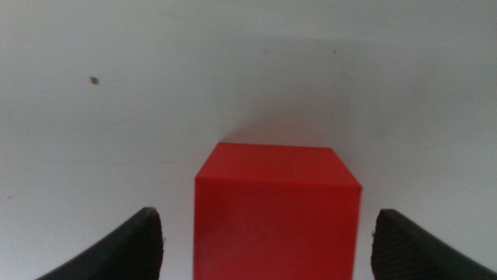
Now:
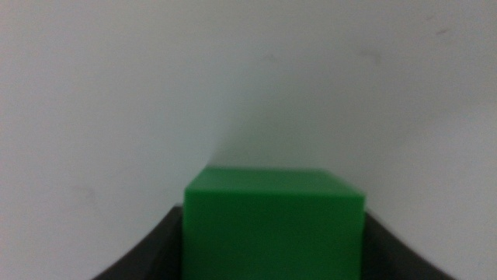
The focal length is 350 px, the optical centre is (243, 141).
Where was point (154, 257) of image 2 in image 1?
on the gripper
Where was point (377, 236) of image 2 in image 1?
on the gripper
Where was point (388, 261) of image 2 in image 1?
on the gripper
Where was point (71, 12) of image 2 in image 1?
out of view
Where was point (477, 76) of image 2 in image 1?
out of view
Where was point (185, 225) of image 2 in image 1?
on the gripper
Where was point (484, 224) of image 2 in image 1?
out of view
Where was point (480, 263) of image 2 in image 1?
out of view
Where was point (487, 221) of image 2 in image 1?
out of view
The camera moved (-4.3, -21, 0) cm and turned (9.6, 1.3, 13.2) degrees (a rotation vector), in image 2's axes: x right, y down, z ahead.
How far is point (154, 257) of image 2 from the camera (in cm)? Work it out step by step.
Match in image 1: it moves with the camera, so can't triangulate
Estimated depth ≈ 8.5 cm
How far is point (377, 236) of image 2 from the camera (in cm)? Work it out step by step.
Match in image 1: it moves with the camera, so can't triangulate
Estimated depth ≈ 9.6 cm
